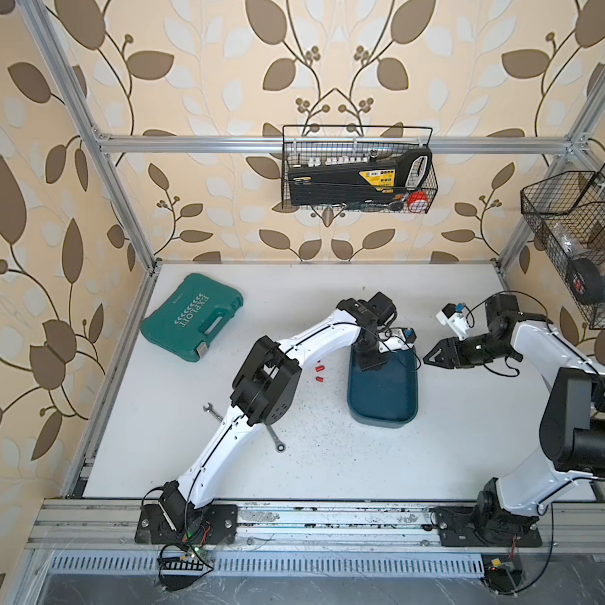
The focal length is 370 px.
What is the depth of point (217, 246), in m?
1.211
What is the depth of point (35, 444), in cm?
76.2
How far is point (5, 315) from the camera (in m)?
0.687
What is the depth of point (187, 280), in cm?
113.4
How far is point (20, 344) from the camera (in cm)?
72.3
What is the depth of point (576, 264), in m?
0.688
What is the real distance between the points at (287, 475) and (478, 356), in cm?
48.9
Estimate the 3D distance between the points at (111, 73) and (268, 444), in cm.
91.2
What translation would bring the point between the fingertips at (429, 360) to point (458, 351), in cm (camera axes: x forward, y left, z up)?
-9.4, -3.1, 3.6
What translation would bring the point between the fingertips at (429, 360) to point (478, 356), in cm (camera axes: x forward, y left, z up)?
-11.1, -6.7, 2.7
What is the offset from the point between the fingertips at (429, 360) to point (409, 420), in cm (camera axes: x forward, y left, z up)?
-6.1, 6.6, -12.4
